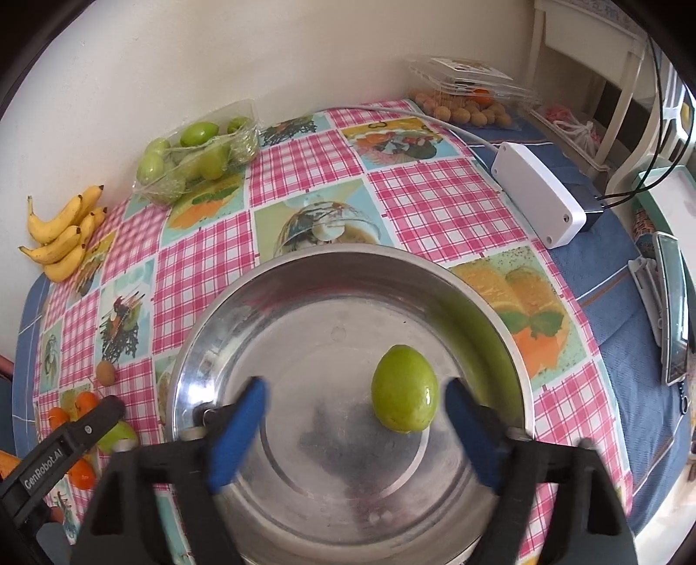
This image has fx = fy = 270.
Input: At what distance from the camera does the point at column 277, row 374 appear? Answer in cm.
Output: I'd say 18.2 cm.
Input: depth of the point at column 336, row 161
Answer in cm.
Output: Maybe 26.8 cm.
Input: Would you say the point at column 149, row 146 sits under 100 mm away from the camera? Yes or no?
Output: no
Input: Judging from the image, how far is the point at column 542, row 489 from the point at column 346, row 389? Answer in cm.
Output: Roughly 17.0 cm in a straight line.
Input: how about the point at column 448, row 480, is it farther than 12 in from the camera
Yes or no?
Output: no
